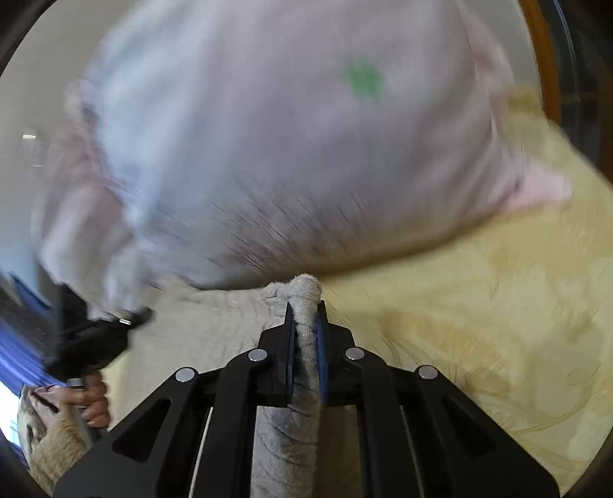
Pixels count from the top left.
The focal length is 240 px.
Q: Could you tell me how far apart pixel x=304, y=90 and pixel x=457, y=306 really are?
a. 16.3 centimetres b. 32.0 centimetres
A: a
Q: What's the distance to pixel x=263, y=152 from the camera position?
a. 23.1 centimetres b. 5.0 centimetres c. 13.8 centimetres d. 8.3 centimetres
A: c
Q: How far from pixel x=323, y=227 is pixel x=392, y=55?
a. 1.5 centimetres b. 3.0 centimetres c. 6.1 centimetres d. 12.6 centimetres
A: d
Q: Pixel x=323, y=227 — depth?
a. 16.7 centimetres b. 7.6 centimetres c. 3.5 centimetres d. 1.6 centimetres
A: a
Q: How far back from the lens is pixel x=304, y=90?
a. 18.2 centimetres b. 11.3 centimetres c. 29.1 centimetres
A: b
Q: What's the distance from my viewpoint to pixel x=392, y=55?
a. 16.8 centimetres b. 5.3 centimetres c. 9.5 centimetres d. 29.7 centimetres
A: c
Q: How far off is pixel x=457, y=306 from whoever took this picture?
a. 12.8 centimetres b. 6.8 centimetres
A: a
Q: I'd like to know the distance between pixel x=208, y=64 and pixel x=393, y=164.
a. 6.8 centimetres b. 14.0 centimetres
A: b
